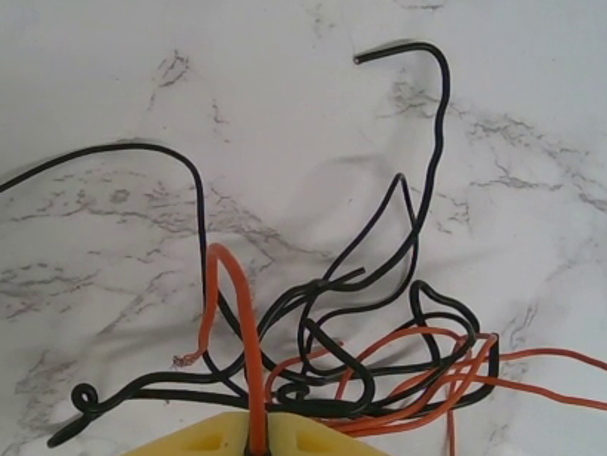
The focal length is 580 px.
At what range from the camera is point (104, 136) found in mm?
171

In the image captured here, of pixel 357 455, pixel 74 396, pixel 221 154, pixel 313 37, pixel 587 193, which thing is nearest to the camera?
pixel 357 455

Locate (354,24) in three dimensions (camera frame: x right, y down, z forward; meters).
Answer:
(0.018, -0.073, 0.215)

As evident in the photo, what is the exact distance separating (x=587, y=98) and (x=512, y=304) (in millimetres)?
99

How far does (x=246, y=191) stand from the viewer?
18.9 cm

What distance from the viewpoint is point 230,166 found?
18.7cm

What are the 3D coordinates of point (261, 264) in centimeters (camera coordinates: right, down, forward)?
(-1.4, 1.2, 18.7)

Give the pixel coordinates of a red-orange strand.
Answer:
(245, 329)

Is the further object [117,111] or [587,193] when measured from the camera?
[587,193]

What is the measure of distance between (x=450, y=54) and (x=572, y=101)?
0.06 m

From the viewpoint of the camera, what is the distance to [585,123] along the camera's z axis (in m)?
0.26

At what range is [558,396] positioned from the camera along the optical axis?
233 mm

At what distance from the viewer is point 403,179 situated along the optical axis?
0.706ft

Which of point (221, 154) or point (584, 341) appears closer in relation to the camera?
point (221, 154)

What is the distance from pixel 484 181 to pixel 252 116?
97mm

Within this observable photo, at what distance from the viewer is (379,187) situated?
211 mm

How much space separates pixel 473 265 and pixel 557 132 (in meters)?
0.07

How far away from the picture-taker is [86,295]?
0.16m

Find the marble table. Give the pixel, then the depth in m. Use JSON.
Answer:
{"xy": [5, 62], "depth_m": 0.162}

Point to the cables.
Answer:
(375,344)
